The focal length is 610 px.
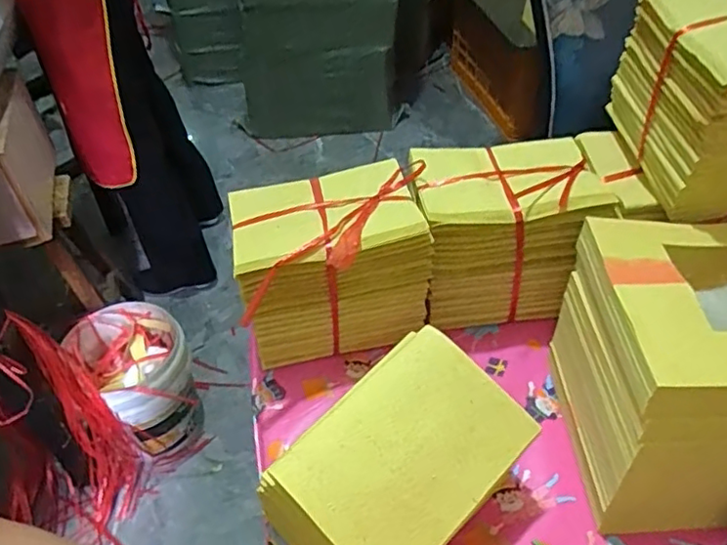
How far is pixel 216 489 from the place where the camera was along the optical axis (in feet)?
4.18

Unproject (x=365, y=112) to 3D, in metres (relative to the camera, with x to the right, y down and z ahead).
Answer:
(0.008, -0.526, 2.003)

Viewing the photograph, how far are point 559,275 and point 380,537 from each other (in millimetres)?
295

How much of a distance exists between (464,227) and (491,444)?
0.606 feet

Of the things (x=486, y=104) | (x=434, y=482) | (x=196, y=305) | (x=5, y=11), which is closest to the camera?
(x=434, y=482)

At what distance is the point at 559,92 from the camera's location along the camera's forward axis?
1176 millimetres

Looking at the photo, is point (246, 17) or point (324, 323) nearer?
point (324, 323)

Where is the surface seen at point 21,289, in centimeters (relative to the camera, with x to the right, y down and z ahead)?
(-88.5, 4.4, 156.1)

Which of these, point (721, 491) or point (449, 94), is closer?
point (721, 491)

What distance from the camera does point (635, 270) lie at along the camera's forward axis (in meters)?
0.44

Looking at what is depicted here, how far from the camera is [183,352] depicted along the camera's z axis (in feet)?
3.97

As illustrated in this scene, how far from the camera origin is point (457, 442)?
1.377 ft

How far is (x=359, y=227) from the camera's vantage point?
1.651 ft

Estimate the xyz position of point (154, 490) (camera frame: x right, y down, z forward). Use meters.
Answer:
(-0.451, 0.472, 1.300)

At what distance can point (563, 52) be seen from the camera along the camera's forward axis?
111.3 cm

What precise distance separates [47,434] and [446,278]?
1.00 m

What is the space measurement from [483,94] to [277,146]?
75.8cm

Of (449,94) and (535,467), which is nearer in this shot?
(535,467)

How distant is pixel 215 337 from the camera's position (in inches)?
61.91

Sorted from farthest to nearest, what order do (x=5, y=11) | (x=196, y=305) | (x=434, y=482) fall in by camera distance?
(x=196, y=305), (x=5, y=11), (x=434, y=482)

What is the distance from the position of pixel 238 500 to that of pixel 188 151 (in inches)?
35.33

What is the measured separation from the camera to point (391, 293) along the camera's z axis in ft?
1.75

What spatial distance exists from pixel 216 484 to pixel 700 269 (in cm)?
111.1
